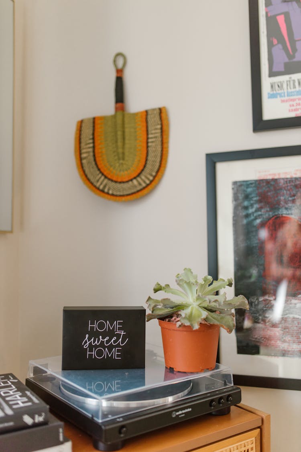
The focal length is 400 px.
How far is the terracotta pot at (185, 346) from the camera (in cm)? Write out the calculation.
Opposite edges: (162, 346), (217, 346)
Physical span ≈ 10.8 cm
Apparent span = 217 − 162 = 55 px
Depth = focal length × physical span ÷ apparent span = 400 × 10.8 ÷ 55 = 78.5 cm
